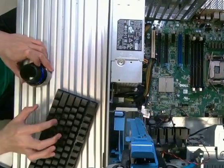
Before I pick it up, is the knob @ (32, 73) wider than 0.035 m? Yes.
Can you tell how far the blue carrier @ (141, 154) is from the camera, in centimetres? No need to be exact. Close to 12 cm.
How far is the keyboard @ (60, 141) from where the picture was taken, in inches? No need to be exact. The depth is 18 in.
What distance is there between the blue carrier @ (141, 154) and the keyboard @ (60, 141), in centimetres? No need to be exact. approx 39 cm
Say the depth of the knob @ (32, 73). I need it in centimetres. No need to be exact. I'd estimate 42 cm.
